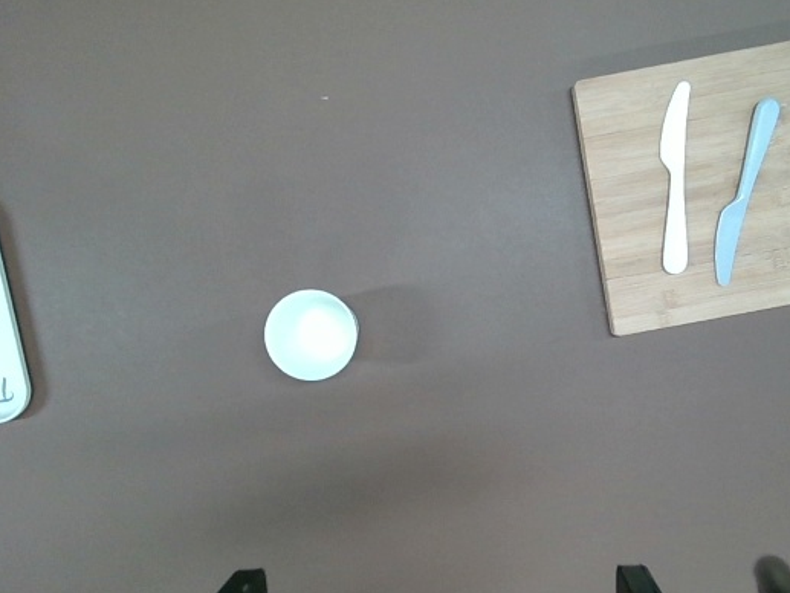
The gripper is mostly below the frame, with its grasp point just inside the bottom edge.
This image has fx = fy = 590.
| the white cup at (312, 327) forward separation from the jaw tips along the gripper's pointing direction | 14.4 in. |
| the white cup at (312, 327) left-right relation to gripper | Left. |
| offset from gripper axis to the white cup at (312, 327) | Left: 5.2 in and up: 1.8 in. |
